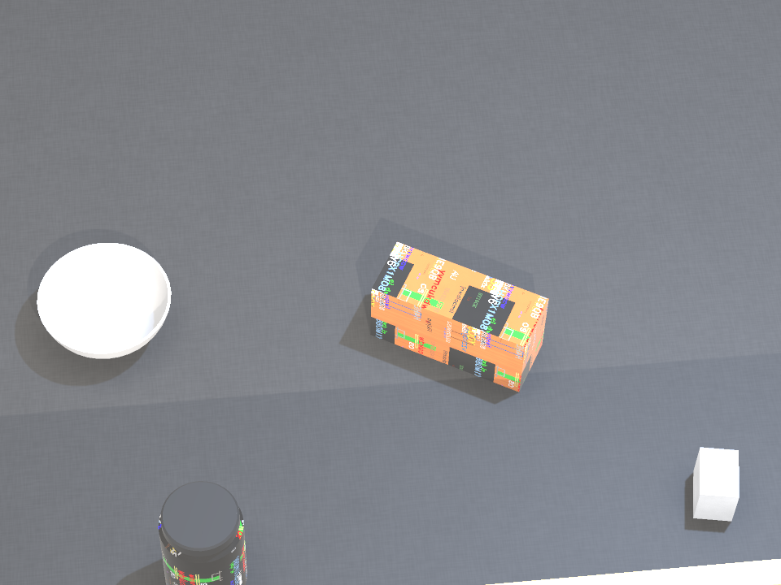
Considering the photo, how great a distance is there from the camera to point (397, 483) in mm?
2219

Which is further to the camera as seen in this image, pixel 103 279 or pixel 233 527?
pixel 103 279

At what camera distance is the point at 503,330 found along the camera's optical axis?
7.277 feet

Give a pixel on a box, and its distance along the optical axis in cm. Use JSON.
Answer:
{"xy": [458, 316], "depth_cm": 222.6}

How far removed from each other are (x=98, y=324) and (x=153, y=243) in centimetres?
11.7

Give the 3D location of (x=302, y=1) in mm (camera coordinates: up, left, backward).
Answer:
(334, 101, -2565)

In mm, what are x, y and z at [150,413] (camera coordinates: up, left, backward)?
(-123, 242, -2257)

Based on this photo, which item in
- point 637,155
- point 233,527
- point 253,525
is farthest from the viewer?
point 637,155

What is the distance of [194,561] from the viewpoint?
6.707 feet

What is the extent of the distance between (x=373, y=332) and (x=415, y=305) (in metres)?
0.090

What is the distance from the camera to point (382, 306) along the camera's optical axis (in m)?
2.261

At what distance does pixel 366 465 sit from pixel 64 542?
1.004ft

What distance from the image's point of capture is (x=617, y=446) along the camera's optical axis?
7.378 ft

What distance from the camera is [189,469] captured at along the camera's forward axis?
2.223 metres

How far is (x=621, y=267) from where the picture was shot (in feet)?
7.774

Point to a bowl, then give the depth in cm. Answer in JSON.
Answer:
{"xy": [104, 300], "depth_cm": 232.7}

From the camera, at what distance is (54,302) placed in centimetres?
230.0

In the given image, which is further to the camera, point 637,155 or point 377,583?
point 637,155

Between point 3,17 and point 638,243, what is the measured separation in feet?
2.512
